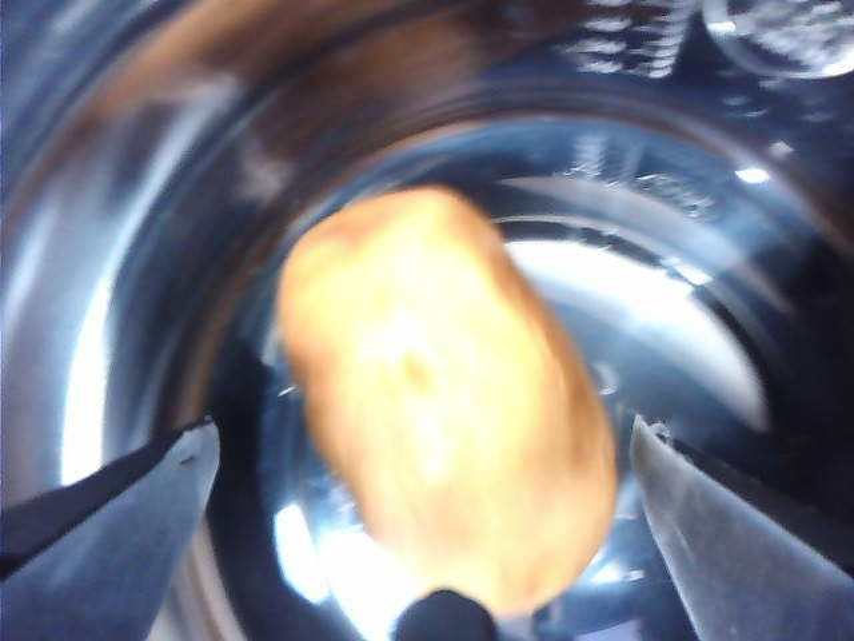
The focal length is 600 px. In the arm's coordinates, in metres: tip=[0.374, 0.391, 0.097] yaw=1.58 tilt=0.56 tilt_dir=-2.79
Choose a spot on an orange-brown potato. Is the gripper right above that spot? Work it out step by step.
Orange-brown potato: pixel (441, 402)
Spot straight below the gripper: (437, 434)
Gap right in the picture ≈ 0.010 m
Gap up in the picture ≈ 0.007 m
Picture right, in the arm's axes = (cos(yaw), sin(yaw)) = (cos(1.58), sin(1.58)) = (-0.009, 1.000)
Picture up, in the arm's axes = (-sin(yaw), cos(yaw)) = (-1.000, -0.009)
Move = gap right * picture right + gap up * picture up = 0.010 * (-0.009, 1.000) + 0.007 * (-1.000, -0.009) = (-0.007, 0.010) m
Goal = tip + move = (0.374, 0.391) + (-0.007, 0.010) = (0.367, 0.401) m
Length of the move = sqrt((-0.007)^2 + 0.010^2) = 0.012 m
Lined up (within 0.02 m)? 0.012 < 0.02, so yes
